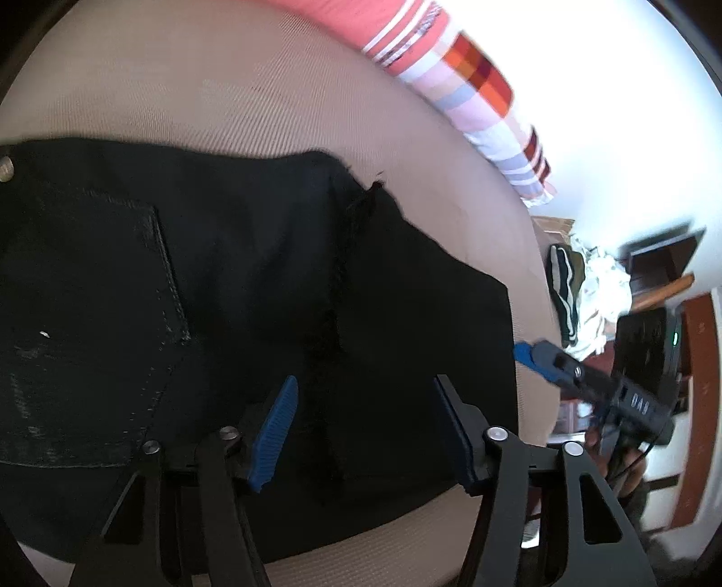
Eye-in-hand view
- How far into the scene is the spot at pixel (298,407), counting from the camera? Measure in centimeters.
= 13.4
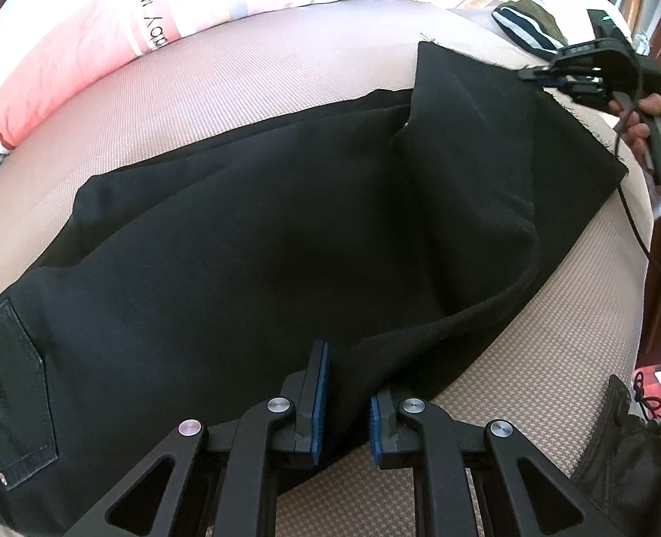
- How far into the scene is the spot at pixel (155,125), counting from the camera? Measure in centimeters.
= 20.5
